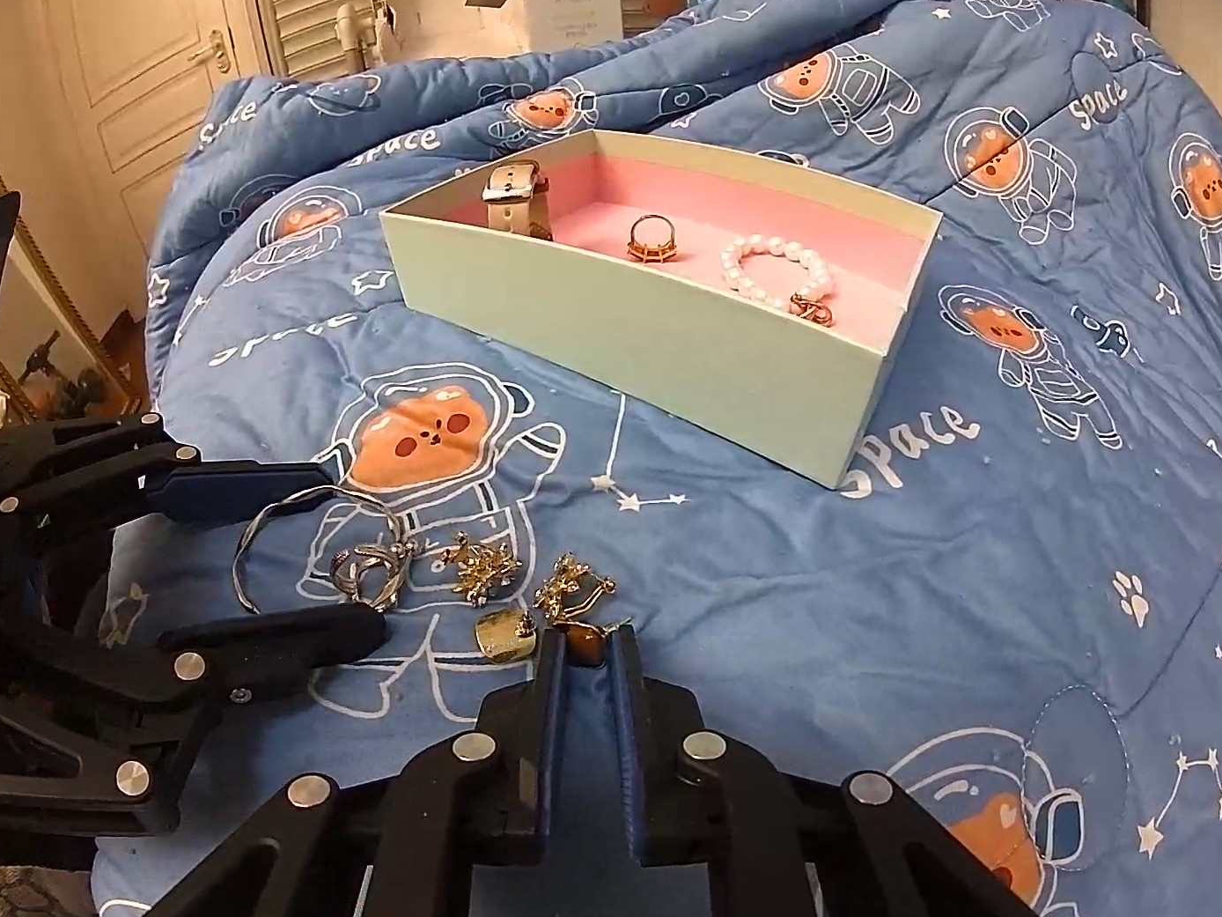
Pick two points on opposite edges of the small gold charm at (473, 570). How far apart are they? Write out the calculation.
True span ≈ 1.5 cm
Edge pixels: (456, 592), (492, 547)
Apparent span = √((492 − 456)² + (592 − 547)²) = 58 px
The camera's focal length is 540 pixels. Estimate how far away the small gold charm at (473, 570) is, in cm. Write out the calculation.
Depth = focal length × true span / apparent span = 540 × 1.5 / 58 = 14.0 cm
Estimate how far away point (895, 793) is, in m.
0.062
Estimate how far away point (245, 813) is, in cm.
8.8
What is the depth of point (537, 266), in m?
0.157
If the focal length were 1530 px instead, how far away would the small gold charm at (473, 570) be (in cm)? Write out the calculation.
Depth = focal length × true span / apparent span = 1530 × 1.5 / 58 = 39.6 cm
